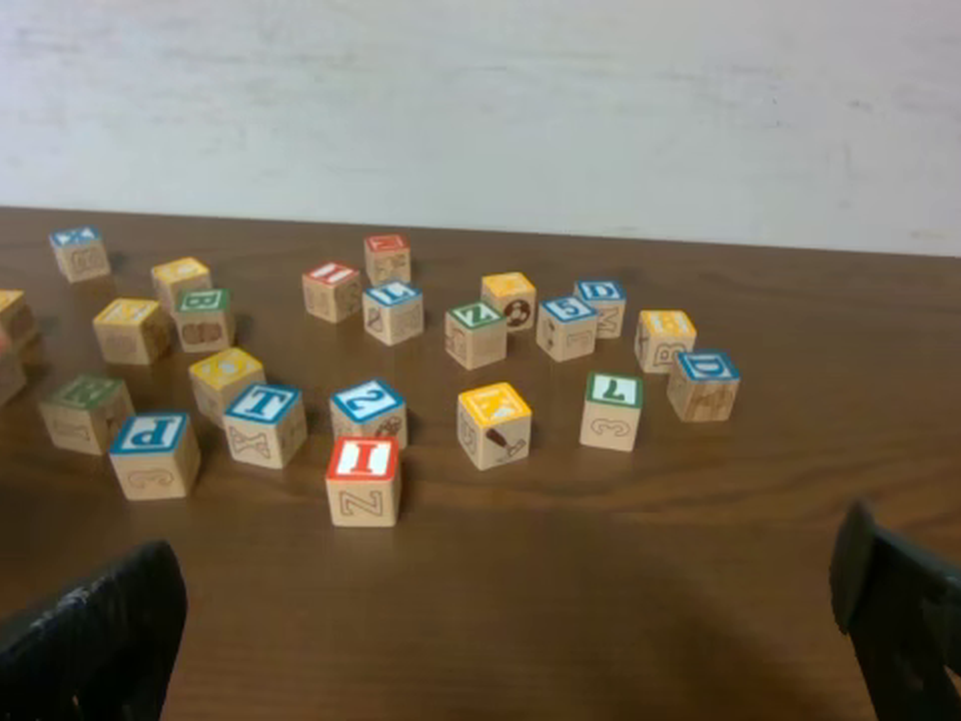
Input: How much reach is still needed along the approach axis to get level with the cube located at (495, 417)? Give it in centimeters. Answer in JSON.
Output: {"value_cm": 21.5}
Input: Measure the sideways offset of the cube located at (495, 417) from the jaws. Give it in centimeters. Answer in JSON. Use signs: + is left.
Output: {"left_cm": 0.4}
